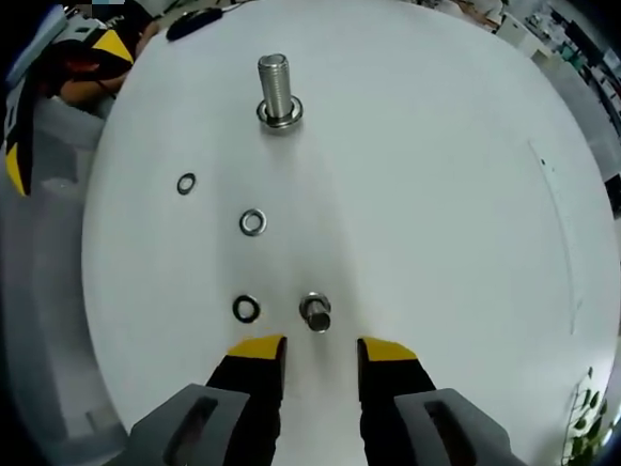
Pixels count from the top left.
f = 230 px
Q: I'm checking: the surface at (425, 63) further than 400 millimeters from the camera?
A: No
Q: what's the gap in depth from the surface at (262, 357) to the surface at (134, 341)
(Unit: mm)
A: 53 millimeters
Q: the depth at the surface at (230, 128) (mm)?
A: 174 millimeters
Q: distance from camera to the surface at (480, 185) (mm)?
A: 165 millimeters
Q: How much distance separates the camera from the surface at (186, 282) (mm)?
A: 145 millimeters
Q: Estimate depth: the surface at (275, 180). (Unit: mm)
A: 162 millimeters
